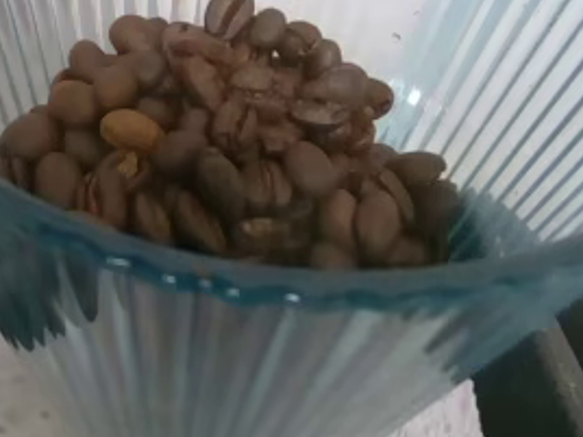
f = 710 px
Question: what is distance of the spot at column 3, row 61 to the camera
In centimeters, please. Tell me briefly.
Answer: Around 11.0 centimetres.

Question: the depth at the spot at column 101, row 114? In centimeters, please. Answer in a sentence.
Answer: Its depth is about 11.1 centimetres.

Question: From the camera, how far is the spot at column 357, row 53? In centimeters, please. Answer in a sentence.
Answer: I'd estimate 14.3 centimetres.

